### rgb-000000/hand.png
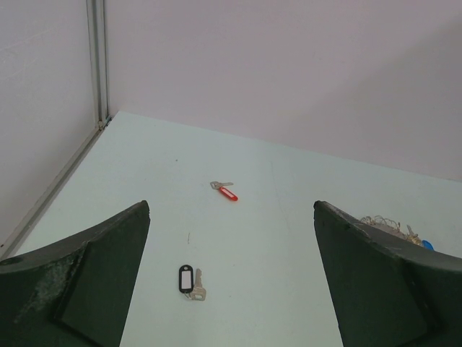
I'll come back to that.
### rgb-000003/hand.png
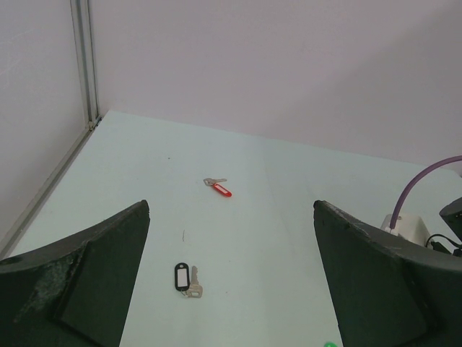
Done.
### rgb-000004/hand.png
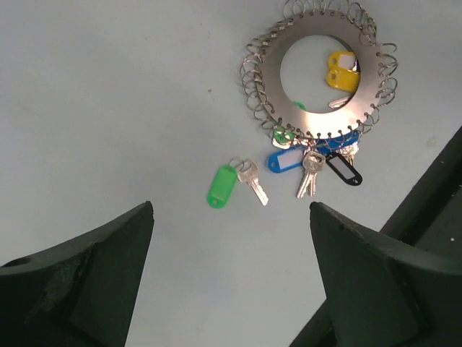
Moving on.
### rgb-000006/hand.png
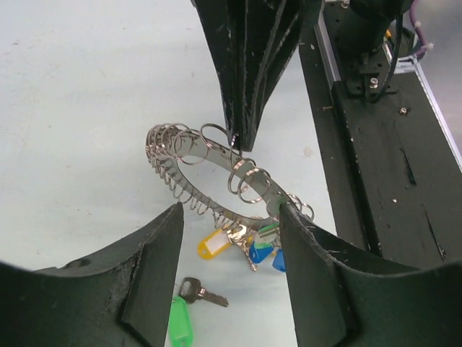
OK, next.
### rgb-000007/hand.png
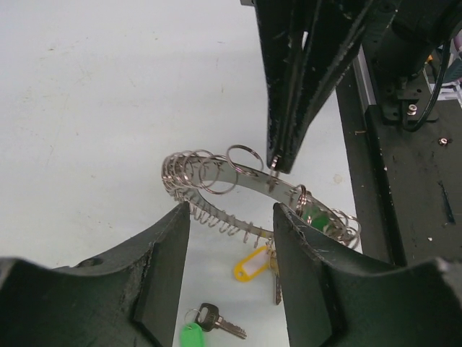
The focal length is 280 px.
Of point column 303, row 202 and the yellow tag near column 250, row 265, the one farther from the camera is the yellow tag near column 250, row 265.
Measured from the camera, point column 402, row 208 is 319 millimetres away.
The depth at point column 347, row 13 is 96 millimetres.
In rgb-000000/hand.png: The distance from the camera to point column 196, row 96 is 736 millimetres.
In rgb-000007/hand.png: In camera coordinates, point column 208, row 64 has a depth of 440 millimetres.
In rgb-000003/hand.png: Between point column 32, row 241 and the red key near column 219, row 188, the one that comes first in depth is point column 32, row 241.
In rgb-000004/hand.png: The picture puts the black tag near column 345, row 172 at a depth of 310 millimetres.
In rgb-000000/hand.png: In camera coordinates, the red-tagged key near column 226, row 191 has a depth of 605 millimetres.
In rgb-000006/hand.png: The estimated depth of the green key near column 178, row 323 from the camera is 275 millimetres.
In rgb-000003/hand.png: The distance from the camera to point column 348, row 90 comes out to 734 millimetres.
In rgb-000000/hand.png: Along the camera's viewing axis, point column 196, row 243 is 491 millimetres out.
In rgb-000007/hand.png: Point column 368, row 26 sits 134 millimetres from the camera.
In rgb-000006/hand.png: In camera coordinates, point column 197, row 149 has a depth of 183 millimetres.
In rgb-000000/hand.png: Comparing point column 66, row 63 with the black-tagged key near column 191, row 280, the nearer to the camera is the black-tagged key near column 191, row 280.
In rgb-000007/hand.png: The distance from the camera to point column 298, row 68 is 114 millimetres.
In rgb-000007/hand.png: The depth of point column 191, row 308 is 283 millimetres.
